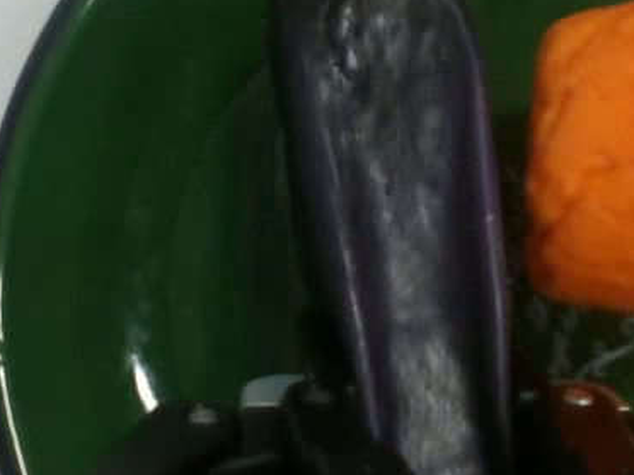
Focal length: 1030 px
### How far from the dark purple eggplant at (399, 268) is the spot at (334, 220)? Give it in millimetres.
12 mm

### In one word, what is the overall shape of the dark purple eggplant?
Elongated

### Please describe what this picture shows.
The picture shows a close view of a dark purple eggplant on a green dish beside a partly visible orange object, with dark gripper parts along the bottom edge.

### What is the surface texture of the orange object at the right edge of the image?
The surface of the orange object is uneven, with creases and crack-like lines.

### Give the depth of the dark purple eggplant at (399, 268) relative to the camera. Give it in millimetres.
Estimated at 152 mm.

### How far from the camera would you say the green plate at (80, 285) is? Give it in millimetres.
I'd say 230 mm.

